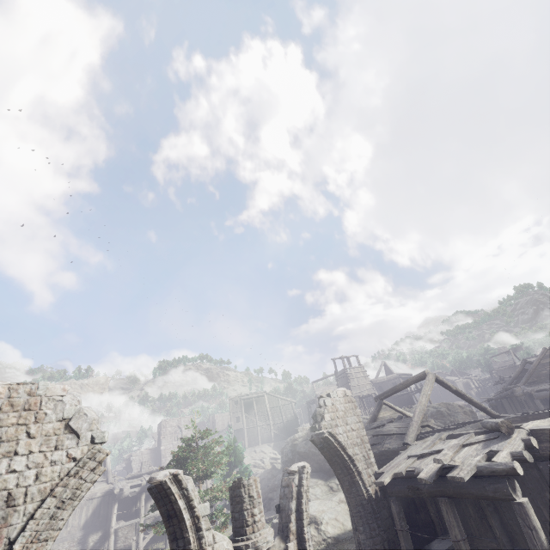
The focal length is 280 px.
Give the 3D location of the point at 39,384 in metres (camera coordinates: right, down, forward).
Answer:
(-5.77, 2.69, 6.75)

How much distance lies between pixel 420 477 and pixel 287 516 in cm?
446

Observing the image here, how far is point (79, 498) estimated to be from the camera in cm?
631

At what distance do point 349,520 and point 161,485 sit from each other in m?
19.8

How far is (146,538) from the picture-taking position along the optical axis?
80.9 ft

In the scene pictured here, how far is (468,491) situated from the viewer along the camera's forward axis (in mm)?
8297

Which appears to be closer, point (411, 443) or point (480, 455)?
point (480, 455)

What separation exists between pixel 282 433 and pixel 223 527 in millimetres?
40771

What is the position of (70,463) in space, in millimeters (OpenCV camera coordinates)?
(-4734, 4357, 6352)

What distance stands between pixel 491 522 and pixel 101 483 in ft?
108

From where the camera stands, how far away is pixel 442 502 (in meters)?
8.91

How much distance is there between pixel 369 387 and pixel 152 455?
43058 millimetres

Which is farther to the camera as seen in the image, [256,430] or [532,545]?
[256,430]

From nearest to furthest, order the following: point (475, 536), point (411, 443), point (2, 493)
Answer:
point (2, 493) < point (475, 536) < point (411, 443)

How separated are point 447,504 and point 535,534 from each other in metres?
2.29

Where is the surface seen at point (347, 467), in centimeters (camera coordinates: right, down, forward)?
(302, 798, 1143)

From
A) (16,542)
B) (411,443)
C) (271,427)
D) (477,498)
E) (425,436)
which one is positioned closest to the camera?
(16,542)

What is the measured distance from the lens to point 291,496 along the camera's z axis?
9.26 m

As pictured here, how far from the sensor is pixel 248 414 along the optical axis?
51719mm

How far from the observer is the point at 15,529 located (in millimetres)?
5422

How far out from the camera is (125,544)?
25.3 metres

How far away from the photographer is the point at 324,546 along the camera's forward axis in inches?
722
